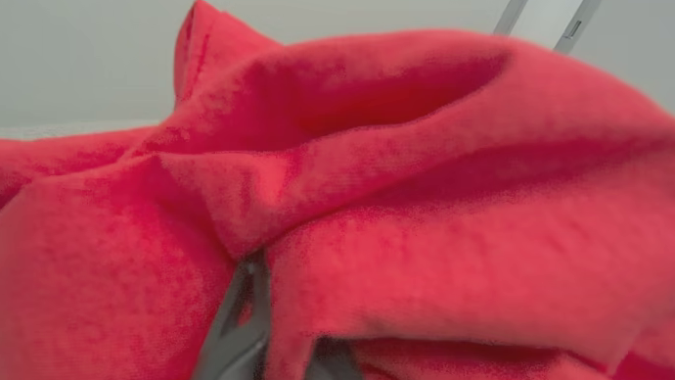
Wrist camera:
The range from the camera to the spot at (562, 34) is 42.6 inches.
The distance between the lens and the spot at (129, 180) is 3.5 inches.
Of the spot at (67, 22) and the spot at (76, 264), the one in front from the camera's view is the spot at (76, 264).
The camera sees the spot at (305, 283) at a depth of 3.0 inches.
The spot at (100, 187) sits 3.5 inches from the camera.
The distance between the lens and the spot at (193, 279) is 3.5 inches.
